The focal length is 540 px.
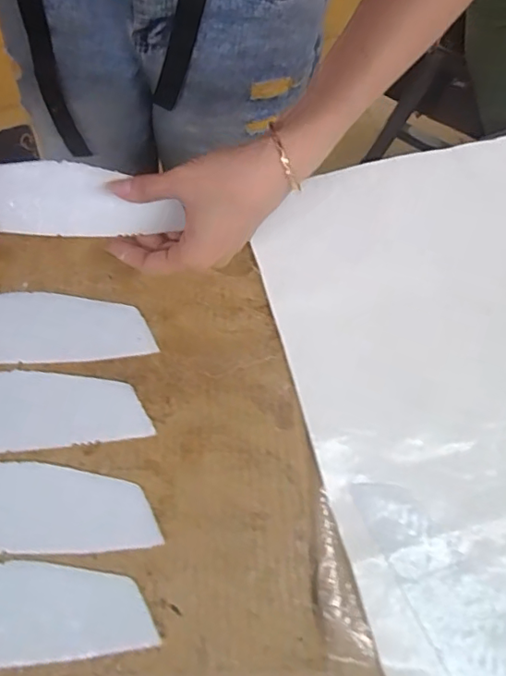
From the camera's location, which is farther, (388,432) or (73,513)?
(388,432)

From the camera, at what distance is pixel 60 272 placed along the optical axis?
38.4 centimetres

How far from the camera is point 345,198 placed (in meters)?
0.437

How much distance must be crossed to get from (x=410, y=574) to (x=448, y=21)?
0.343m

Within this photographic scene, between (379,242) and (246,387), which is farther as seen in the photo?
(379,242)

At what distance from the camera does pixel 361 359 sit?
40.3 centimetres

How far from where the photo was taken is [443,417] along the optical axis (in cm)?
40.4

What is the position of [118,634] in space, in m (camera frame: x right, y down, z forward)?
(-0.080, 0.165, 0.342)

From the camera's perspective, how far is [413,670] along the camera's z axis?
14.56 inches

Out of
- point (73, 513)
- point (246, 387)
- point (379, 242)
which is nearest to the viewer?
point (73, 513)

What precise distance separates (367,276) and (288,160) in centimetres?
14.4

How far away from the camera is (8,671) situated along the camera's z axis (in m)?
0.333

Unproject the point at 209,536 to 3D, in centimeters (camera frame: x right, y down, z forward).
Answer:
(-3.0, 11.8, 36.3)

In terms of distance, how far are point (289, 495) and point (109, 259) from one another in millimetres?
200

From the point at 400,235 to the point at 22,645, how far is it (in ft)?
1.225

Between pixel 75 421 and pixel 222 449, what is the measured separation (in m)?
0.099

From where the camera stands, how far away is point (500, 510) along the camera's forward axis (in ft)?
1.316

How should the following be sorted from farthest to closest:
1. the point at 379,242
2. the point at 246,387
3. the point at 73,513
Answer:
1. the point at 379,242
2. the point at 246,387
3. the point at 73,513

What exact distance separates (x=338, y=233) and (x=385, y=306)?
6.5 cm

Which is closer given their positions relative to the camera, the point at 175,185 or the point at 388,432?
the point at 175,185

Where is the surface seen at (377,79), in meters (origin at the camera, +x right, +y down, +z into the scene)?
(0.076, -0.158, 0.318)

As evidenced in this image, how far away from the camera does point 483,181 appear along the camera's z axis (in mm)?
462

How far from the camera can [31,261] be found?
0.382m
